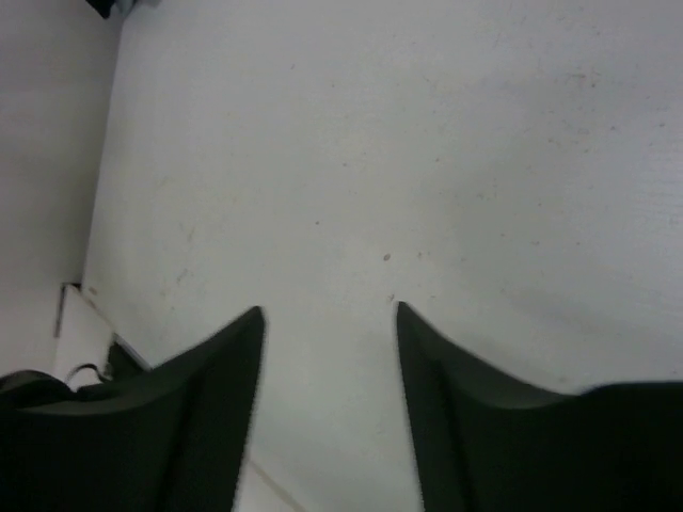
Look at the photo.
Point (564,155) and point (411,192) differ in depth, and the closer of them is point (564,155).
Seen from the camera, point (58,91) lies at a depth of 0.61 m.
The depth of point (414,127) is 0.27 m.
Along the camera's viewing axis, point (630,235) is 0.19 m out.
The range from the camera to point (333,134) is 0.32 m.
